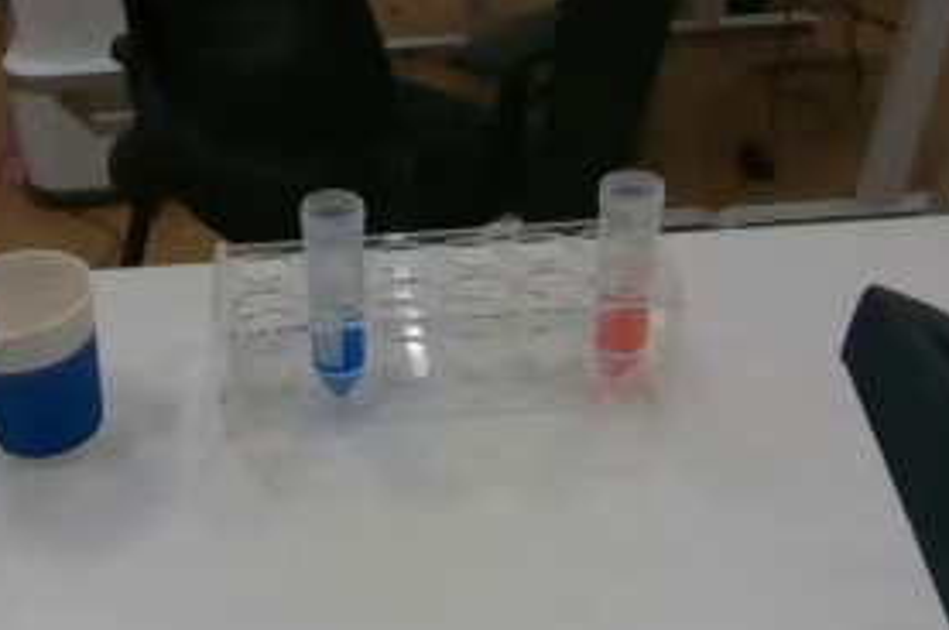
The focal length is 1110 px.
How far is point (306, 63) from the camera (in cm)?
114.0
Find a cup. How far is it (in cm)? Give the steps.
Position in the image: (35, 392)
Opposite edges: (29, 251), (41, 456)
Apparent size = √((41 − 29)² + (456 − 251)²) = 205 px
True size ≈ 10.4 cm
Distance from the camera = focal length × true size / apparent size = 1110 × 10.4 / 205 = 56.3 cm
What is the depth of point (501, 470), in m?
0.55
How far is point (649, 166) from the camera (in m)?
2.26
